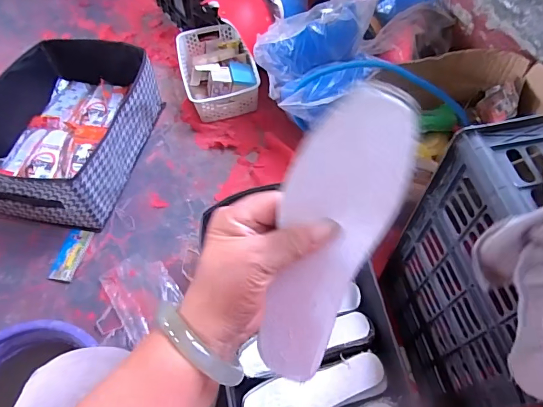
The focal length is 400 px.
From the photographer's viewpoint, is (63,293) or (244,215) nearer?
(244,215)

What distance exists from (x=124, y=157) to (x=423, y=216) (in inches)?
26.86

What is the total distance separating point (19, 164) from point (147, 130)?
1.004ft

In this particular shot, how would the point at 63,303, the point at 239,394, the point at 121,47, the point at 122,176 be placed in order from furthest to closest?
the point at 121,47 → the point at 122,176 → the point at 63,303 → the point at 239,394

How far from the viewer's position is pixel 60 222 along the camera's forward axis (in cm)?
92.6

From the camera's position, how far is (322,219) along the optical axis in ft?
0.867

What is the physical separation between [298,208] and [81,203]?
28.22 inches

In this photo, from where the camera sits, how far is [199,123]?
1142mm

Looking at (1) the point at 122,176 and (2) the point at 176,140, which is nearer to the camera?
(1) the point at 122,176

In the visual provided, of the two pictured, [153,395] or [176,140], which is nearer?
[153,395]

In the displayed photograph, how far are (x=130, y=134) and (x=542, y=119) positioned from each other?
0.813 meters

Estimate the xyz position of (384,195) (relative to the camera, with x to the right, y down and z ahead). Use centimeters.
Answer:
(6.8, -0.5, 24.4)

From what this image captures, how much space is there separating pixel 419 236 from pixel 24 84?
39.23 inches

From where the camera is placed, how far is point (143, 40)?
1.327 metres

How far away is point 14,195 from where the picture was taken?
0.871 metres

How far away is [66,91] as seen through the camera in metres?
1.106

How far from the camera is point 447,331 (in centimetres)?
60.1

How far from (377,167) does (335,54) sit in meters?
0.728

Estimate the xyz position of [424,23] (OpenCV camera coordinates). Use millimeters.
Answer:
(389, -459, 1031)

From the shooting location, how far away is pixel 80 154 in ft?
3.139

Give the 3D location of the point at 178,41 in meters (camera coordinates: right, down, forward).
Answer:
(-0.270, -0.471, 1.178)

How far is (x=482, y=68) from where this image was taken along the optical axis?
837 mm

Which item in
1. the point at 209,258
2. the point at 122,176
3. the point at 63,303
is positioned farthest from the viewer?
the point at 122,176
